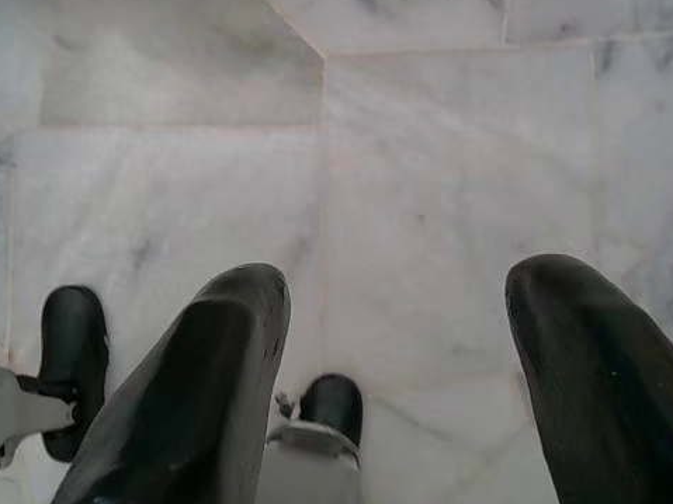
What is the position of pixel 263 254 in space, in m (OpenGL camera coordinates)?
(-0.084, -0.002, -0.657)

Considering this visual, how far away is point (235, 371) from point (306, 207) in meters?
0.594

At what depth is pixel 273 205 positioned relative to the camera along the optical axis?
659mm

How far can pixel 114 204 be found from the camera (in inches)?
26.17

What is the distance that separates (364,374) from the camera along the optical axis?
64.9cm

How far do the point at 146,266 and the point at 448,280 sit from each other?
13.69 inches

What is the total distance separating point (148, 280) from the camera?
0.660m

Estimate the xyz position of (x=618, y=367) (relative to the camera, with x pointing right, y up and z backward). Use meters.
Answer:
(0.033, -0.013, -0.065)

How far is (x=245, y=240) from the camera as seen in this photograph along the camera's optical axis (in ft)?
2.161

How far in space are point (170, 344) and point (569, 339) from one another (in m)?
0.052

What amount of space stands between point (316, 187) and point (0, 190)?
371mm

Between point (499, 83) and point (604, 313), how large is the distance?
2.083 ft

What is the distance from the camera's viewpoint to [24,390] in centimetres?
55.9

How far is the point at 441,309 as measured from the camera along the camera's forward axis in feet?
2.124

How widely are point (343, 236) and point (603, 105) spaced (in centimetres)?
34.0

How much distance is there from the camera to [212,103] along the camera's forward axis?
0.665 m

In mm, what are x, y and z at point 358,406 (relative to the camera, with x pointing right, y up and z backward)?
(25, -169, -631)

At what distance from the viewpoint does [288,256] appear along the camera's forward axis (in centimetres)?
65.6
